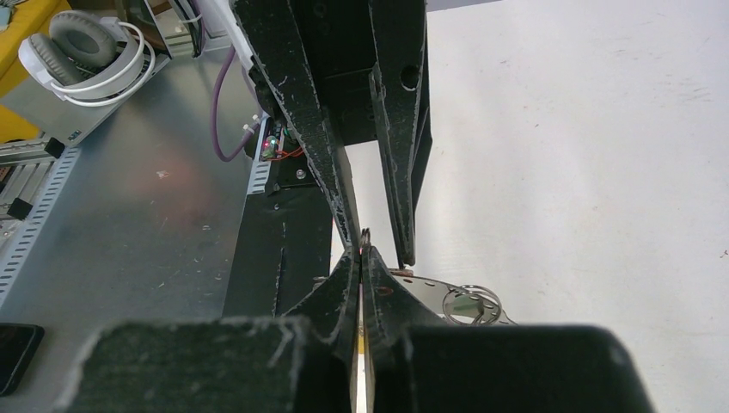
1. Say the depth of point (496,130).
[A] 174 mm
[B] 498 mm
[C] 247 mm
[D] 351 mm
[B] 498 mm
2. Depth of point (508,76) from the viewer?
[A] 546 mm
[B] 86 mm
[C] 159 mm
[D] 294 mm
[A] 546 mm
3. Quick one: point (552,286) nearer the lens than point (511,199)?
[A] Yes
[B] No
[A] Yes
